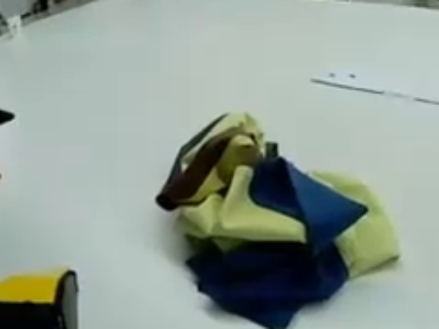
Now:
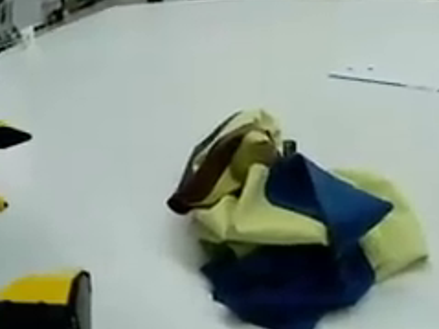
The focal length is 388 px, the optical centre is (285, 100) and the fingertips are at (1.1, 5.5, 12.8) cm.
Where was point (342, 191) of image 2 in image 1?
[320, 193]
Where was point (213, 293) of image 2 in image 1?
[198, 284]
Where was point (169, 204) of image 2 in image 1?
[158, 201]
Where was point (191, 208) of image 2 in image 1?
[179, 205]
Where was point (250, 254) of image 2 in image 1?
[234, 249]
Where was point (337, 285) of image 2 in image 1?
[313, 281]
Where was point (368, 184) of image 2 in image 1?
[344, 188]
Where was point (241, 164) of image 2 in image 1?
[227, 165]
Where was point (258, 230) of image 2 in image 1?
[242, 227]
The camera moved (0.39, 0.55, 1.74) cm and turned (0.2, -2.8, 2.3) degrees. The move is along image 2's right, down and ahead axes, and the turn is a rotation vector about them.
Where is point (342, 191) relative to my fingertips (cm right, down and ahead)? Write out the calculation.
Match in image 1: (320, 193)
Lens distortion: small
Corrected for the turn = (320, 193) rotated by (-0.2, 2.8, -2.3) degrees = (343, 193)
Disparity in y = 193 - 191 = 2 px, too small to triangulate
Depth ≈ 25.5 cm
Right of the camera ≈ 3.9 cm
Down from the camera ≈ 6.1 cm
From the fingertips = (right, down, depth) - fingertips = (3.9, 6.1, 25.5) - (1.1, 5.5, 12.8) = (2.8, 0.6, 12.7) cm
Would closing now pinch that exact spot? no
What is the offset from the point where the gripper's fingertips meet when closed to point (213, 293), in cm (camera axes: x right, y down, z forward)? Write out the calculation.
Match in image 1: (198, 284)
Lens distortion: too large to triangulate
Depth ≈ 25.5 cm
Right of the camera ≈ -5.2 cm
Down from the camera ≈ 14.1 cm
From the fingertips = (right, down, depth) - fingertips = (-5.2, 14.1, 25.5) - (1.1, 5.5, 12.8) = (-6.3, 8.6, 12.7) cm
Would closing now pinch that exact spot? no
